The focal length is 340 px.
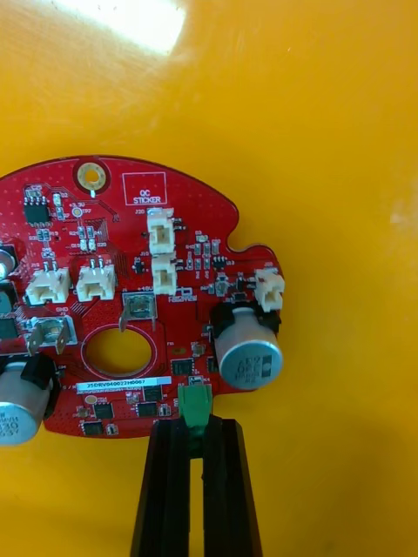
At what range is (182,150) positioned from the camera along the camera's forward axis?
0.286 ft

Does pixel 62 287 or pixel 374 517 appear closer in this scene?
pixel 62 287

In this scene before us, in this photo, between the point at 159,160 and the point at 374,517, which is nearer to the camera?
the point at 159,160

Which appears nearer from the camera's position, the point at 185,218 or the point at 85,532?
the point at 185,218

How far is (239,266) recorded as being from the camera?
8.6 centimetres

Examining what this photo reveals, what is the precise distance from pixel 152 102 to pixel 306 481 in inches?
5.48

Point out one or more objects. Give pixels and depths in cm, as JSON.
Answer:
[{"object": "round red circuit board", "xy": [113, 235], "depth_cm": 8.0}]

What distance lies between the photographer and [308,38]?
0.079 m

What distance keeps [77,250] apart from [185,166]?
34 millimetres

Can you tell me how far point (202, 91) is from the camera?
8.3 cm

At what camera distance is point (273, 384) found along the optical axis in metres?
0.112

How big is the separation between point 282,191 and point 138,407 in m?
0.075

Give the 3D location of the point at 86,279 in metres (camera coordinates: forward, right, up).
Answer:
(0.079, -0.026, -0.002)

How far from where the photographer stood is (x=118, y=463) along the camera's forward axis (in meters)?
0.121

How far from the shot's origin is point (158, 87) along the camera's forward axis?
0.269 feet

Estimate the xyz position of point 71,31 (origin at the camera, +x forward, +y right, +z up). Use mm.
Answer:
(78, -30, 55)

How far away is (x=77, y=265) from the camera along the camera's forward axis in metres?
0.082

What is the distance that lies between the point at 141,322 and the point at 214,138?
51 millimetres
